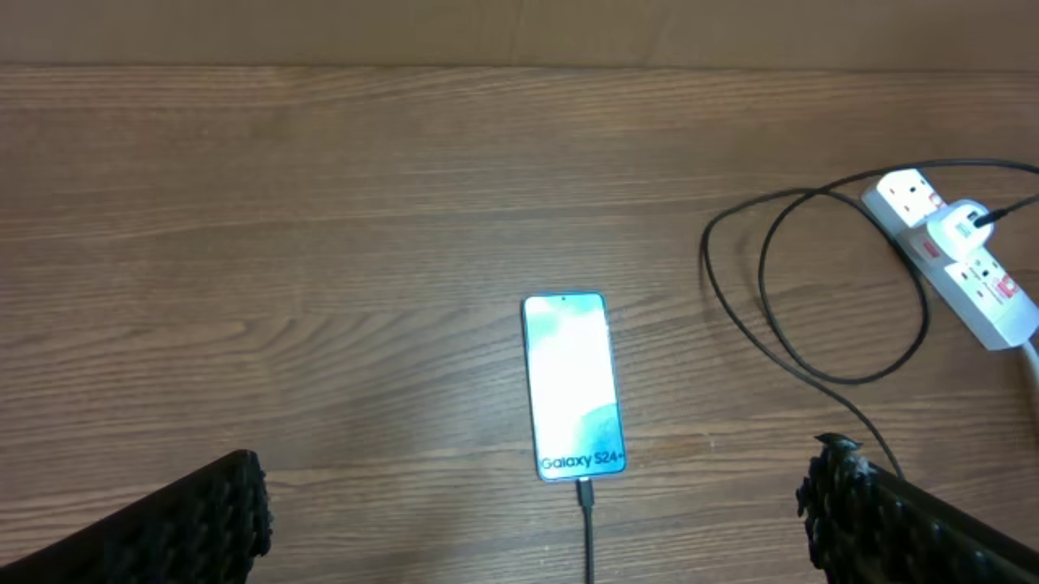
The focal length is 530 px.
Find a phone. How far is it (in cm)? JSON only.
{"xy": [575, 407], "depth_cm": 45.1}
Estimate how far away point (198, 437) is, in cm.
40.8
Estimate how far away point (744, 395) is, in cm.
48.4
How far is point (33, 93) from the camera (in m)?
0.467
